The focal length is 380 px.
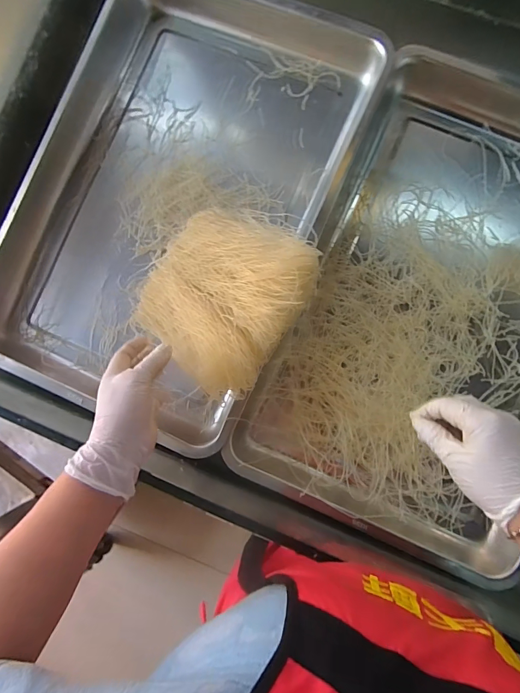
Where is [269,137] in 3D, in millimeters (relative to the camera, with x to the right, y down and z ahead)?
(15, -297, 552)

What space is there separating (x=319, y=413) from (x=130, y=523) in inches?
39.65

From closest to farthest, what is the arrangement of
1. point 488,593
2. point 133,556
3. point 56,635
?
point 488,593
point 56,635
point 133,556

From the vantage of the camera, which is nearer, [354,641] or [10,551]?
[354,641]

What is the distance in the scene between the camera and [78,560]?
312mm

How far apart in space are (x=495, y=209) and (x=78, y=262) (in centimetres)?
59.2

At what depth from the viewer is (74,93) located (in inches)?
21.16

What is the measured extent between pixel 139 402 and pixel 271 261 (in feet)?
0.672

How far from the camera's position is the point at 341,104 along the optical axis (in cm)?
53.5

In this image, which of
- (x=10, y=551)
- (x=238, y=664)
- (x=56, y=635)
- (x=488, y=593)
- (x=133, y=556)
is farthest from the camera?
(x=133, y=556)

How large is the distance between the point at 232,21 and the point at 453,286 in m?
0.494

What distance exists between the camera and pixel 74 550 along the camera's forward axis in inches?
12.10

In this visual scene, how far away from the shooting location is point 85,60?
541mm

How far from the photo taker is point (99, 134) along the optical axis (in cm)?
56.7

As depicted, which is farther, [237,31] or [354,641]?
[237,31]

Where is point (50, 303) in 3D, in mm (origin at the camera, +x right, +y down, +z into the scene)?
(-304, -61, 564)

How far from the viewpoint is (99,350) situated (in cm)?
54.8

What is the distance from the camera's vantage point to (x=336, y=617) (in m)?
0.218

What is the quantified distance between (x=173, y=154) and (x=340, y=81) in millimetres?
253

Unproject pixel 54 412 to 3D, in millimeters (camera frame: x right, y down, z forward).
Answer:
(-250, 81, 468)

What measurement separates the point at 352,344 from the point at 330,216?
169mm

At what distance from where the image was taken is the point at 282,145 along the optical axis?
54.8cm
